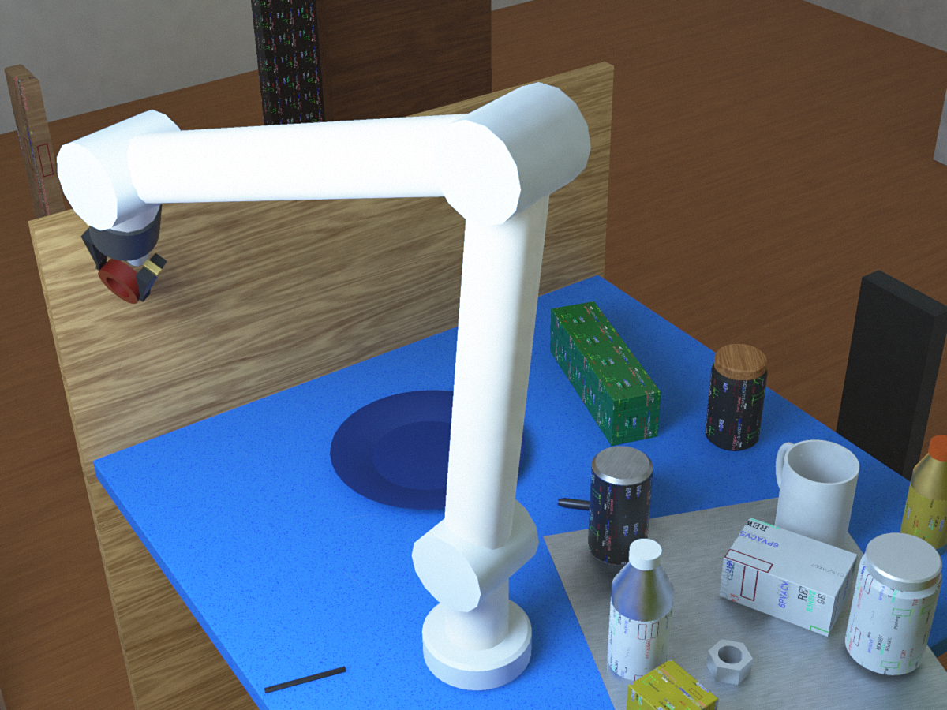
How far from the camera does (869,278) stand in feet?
8.778

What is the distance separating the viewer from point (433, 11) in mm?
3646

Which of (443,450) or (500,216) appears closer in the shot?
(500,216)

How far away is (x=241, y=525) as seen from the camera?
5.118 feet

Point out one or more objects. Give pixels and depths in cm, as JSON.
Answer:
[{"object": "plug", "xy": [574, 503], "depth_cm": 157.0}]

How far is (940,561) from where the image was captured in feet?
4.279

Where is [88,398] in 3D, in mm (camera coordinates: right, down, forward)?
(-462, 53, 1621)

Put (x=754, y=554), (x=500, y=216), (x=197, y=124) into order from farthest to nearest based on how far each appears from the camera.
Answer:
(x=197, y=124)
(x=754, y=554)
(x=500, y=216)

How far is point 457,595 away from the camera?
128.6 cm

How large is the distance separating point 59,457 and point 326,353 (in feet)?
4.566

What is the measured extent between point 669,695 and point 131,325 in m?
0.767

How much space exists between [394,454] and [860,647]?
23.68 inches

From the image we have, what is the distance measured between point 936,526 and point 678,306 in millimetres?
2020

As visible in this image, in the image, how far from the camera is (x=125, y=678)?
95.59 inches

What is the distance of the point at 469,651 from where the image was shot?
1.344 meters

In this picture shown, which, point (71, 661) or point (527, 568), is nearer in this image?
point (527, 568)

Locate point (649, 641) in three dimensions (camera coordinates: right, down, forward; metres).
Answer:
(0.170, 0.277, 1.303)

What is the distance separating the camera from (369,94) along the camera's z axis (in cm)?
365.2
